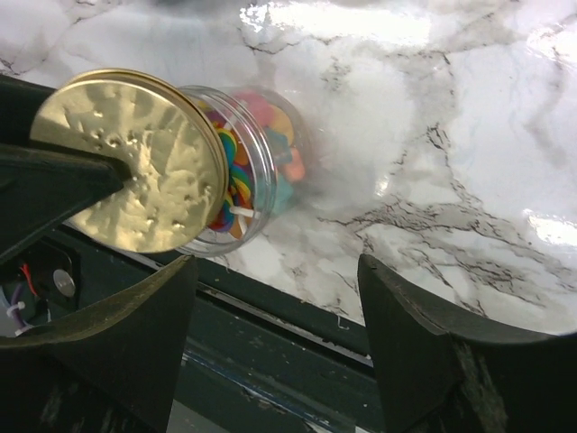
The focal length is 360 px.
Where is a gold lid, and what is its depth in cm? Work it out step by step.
Position in the image: (123, 115)
Edge pixels: (92, 72), (177, 246)
Size in the image = sqrt((177 - 92)^2 + (246 - 72)^2) = 194 px
Physical size: about 8.0 cm
Depth = focal length * physical size / size in the image = 360 * 8.0 / 194 = 14.8 cm
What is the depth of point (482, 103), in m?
0.163
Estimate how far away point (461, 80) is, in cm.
16.4
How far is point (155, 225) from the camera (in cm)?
16.4
